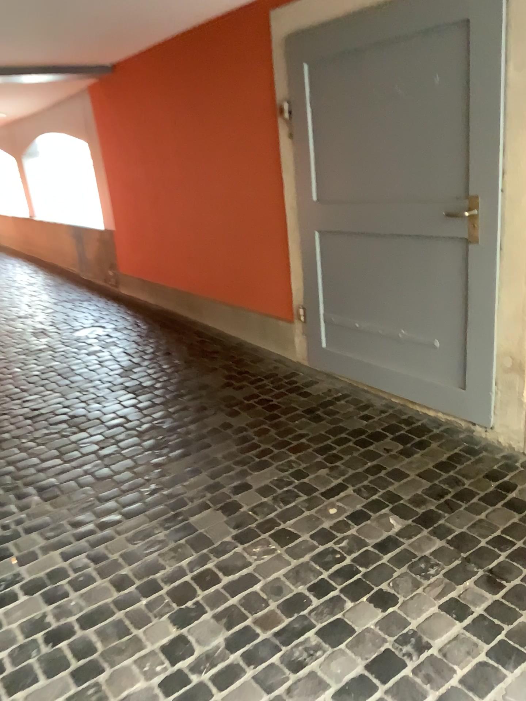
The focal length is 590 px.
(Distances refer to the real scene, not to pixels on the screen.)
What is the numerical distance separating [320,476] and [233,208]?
2.15 metres

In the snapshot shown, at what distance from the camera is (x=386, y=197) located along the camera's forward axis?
2.83 metres

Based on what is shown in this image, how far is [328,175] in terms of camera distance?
10.2ft

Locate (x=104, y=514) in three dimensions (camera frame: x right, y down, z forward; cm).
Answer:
(-65, 68, 238)

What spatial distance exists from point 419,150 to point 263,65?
125 centimetres

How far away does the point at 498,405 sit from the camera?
8.65 ft

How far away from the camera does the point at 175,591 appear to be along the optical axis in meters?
1.94

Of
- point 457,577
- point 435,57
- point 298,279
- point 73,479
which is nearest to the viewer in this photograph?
point 457,577

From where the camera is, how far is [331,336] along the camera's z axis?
136 inches

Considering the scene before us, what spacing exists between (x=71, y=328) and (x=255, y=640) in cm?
370

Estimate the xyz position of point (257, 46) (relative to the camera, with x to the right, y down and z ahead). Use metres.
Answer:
(-0.04, -1.72, 3.34)

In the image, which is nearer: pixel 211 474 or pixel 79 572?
pixel 79 572

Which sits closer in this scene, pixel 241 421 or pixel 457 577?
pixel 457 577

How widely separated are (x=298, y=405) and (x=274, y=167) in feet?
4.74

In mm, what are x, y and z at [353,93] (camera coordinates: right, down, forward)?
(429, -1227, 2816)

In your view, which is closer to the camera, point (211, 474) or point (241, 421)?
point (211, 474)

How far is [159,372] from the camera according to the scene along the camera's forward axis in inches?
150

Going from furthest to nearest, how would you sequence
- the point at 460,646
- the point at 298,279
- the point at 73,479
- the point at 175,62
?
the point at 175,62 → the point at 298,279 → the point at 73,479 → the point at 460,646

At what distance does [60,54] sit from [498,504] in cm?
405

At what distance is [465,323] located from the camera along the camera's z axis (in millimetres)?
2629

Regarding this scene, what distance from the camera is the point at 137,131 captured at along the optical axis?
4902 millimetres

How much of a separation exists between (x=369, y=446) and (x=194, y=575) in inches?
42.2

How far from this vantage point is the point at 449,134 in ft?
8.03
